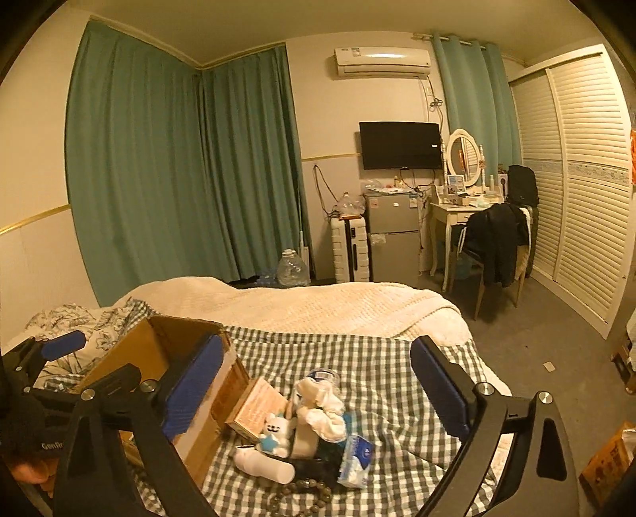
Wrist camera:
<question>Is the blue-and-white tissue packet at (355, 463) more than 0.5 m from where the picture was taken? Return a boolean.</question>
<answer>False</answer>
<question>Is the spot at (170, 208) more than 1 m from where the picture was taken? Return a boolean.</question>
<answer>True</answer>
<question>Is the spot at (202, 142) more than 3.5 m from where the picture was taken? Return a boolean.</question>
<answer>False</answer>
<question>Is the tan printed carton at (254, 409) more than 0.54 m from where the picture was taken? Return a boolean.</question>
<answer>False</answer>
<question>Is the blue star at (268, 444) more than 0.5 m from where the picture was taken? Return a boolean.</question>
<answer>False</answer>
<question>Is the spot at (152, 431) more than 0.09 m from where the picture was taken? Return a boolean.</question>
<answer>False</answer>
